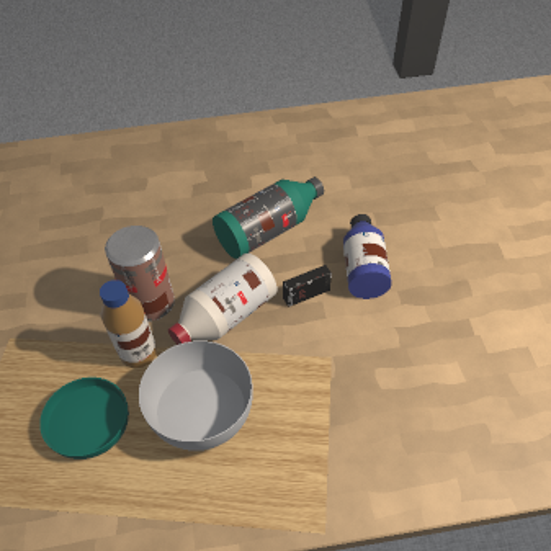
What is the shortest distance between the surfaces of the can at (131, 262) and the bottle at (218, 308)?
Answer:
0.028m
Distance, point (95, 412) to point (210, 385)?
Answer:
0.143m
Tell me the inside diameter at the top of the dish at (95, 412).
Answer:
0.100m
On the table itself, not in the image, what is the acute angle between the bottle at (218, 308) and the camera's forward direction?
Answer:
47°
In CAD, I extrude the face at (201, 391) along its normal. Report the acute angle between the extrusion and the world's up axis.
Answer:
0°
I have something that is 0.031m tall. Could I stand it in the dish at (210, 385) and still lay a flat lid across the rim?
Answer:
yes
